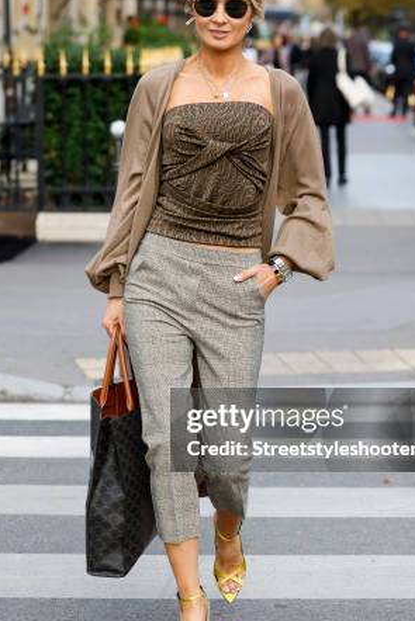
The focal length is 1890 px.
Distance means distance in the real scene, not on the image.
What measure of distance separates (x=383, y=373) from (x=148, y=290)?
15.7ft

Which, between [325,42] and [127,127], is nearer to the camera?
[127,127]

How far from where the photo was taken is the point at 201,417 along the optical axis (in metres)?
5.06

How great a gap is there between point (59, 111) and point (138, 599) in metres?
10.0

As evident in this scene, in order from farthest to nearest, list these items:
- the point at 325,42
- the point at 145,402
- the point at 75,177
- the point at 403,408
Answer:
1. the point at 325,42
2. the point at 75,177
3. the point at 403,408
4. the point at 145,402

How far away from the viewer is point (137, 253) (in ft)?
16.7

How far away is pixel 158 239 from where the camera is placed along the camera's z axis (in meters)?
5.07

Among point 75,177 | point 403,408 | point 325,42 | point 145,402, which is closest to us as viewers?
point 145,402

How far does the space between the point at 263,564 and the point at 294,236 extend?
4.79 ft

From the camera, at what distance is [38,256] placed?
14283 mm

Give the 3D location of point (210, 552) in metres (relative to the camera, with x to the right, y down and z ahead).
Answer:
(0.01, 0.81, 6.33)

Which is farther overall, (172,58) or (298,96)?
(172,58)

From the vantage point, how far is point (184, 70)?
5.13 metres

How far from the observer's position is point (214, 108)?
5021 millimetres

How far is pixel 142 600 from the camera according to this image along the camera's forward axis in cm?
573

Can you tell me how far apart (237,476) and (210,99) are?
1023 millimetres

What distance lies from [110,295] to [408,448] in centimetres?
146

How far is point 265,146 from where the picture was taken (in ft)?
16.7

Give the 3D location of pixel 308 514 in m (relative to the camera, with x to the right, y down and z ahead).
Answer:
(0.37, 0.75, 6.91)

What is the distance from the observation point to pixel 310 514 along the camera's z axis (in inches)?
272

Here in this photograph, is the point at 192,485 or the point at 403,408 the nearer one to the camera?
the point at 192,485

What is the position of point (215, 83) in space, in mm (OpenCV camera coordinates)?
(23, -613, 5087)

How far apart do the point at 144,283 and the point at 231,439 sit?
0.48 m
